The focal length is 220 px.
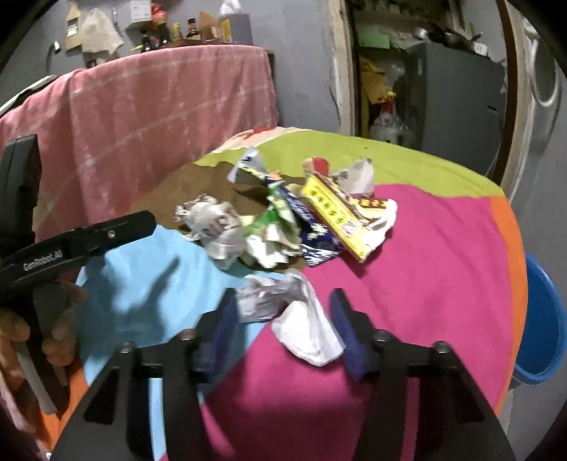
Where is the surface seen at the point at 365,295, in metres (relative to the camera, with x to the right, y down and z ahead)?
(0.052, 0.037, 0.124)

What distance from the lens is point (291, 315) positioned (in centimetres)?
11.0

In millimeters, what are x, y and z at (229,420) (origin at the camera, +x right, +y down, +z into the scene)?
(-26, 91, 77)

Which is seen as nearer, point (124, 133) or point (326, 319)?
point (326, 319)

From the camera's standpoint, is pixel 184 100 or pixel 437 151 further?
pixel 437 151

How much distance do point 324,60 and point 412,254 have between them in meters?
0.686

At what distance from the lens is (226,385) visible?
9.1 centimetres

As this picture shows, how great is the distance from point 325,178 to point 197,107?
0.349 meters

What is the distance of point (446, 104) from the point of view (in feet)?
2.113

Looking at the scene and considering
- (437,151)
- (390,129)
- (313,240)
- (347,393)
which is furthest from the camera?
(390,129)

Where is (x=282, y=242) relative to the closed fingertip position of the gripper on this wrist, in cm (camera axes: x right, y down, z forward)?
(0.0, -3.2, 1.4)

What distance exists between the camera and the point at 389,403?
4.2 cm

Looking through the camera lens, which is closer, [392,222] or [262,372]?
[262,372]

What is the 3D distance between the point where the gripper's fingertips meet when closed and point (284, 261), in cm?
2.4

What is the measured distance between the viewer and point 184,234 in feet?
0.611

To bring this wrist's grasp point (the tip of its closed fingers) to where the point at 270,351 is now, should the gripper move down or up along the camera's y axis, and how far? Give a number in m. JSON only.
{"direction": "down", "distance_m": 0.025}

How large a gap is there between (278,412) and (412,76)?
4.635 ft

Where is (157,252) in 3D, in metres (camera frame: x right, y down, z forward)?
(-0.113, 0.015, 0.175)

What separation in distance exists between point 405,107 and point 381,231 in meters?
1.482

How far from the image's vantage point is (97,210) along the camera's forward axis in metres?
0.227

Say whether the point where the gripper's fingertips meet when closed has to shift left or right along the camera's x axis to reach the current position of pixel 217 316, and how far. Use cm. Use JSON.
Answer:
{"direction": "left", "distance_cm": 2.9}

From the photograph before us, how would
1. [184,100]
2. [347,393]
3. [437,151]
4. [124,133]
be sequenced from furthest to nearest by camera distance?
[437,151]
[184,100]
[124,133]
[347,393]

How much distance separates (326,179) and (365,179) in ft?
0.173

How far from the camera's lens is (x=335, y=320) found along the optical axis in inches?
3.97

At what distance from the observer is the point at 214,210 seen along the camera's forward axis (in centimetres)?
12.4

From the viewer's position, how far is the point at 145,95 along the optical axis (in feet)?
0.799

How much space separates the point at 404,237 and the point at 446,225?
0.159ft
